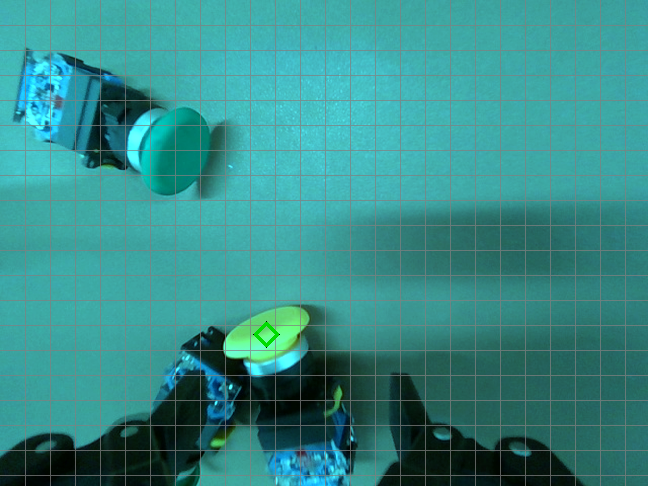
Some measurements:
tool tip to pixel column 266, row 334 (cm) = 3
